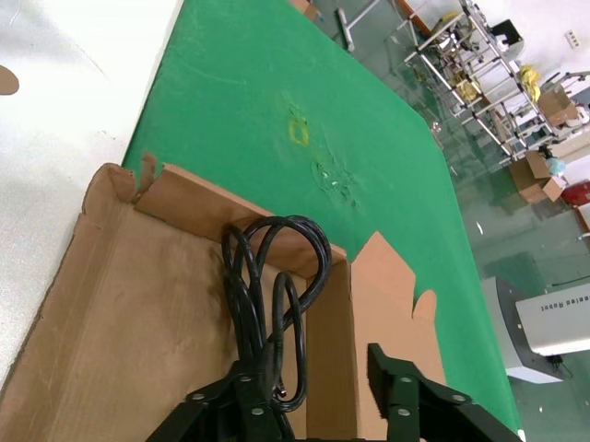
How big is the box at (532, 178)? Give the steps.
Real span ~ 60.6 cm
Endpoints: (521, 159), (545, 198)
Span in the image = sqrt((545 - 521)**2 + (198 - 159)**2) = 46 px
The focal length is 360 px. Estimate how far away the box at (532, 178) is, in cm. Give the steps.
Distance = focal length * real span / span in the image = 360 * 60.6 / 46 = 474.3 cm
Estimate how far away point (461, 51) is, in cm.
429.0
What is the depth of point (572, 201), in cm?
587.6
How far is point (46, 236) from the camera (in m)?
0.23
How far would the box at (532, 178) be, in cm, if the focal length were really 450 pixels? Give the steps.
Distance = focal length * real span / span in the image = 450 * 60.6 / 46 = 592.8 cm
